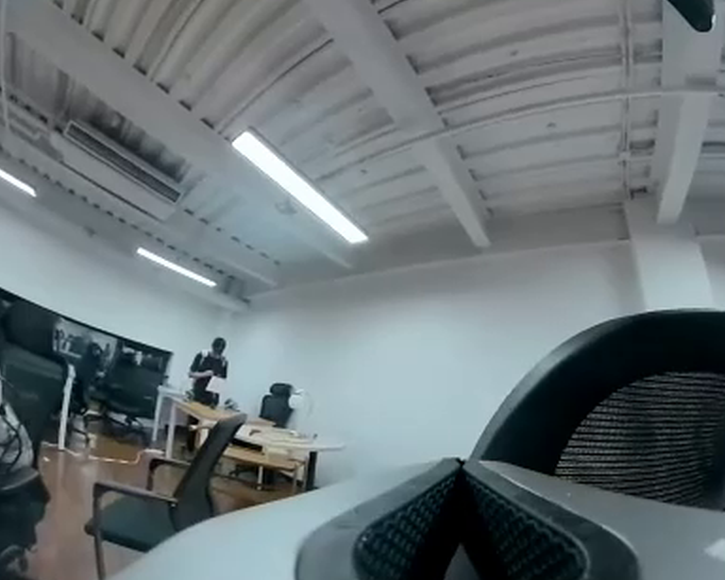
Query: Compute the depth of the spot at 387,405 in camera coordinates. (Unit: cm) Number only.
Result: 253.8
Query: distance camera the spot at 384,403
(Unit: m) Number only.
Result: 2.573
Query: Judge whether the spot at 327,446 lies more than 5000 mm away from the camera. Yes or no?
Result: No.
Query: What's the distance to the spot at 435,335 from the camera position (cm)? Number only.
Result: 250.7
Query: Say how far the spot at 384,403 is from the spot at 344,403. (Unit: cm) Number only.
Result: 50.3
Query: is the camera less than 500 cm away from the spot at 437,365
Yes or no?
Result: Yes.
